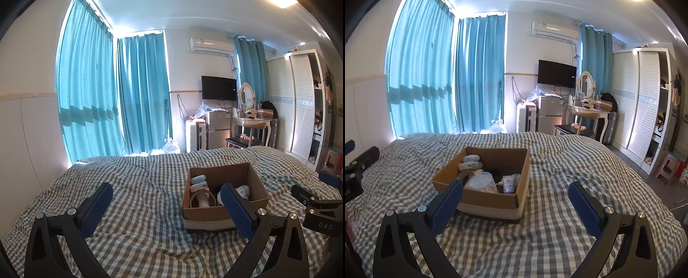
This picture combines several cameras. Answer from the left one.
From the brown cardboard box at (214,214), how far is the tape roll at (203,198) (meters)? A string stretched from the brown cardboard box at (214,214) to the tape roll at (203,198) would measure 0.13 meters.
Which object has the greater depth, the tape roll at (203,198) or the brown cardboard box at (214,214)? In this photo, of the tape roll at (203,198) and the brown cardboard box at (214,214), the more distant one is the tape roll.
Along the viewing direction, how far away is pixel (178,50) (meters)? The range from the camera to pixel (178,50) is 1.96 meters.
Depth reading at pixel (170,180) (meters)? From where the picture was taken, pixel (170,180) is about 0.53 meters away.
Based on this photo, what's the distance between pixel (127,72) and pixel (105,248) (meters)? Measured point to point, pixel (127,72) and pixel (105,248) are 2.54 meters apart.
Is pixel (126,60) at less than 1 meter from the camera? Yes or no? No.
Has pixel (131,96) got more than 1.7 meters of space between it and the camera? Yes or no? Yes.
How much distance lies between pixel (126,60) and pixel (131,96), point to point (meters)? The distance separating pixel (126,60) and pixel (131,96) is roughly 0.74 meters.
